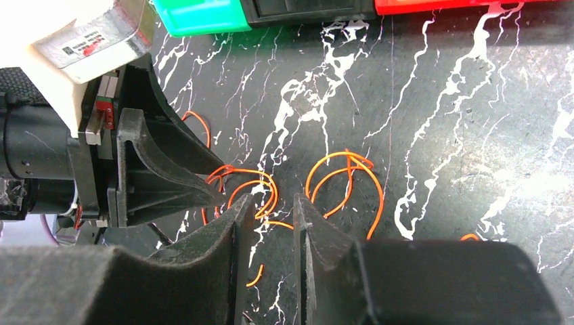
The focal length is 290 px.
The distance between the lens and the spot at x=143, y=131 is 16.4 centimetres.
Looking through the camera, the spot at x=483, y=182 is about 18.8 centimetres away.
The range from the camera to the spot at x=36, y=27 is 11.8 centimetres.
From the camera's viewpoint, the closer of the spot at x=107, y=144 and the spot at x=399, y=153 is the spot at x=107, y=144.
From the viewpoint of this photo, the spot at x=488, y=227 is 18.3 centimetres away.
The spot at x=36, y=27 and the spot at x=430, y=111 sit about 22.5 centimetres from each other.
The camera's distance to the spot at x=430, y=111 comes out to 21.0 centimetres.
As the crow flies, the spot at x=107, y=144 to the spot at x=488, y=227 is 23.7 centimetres.
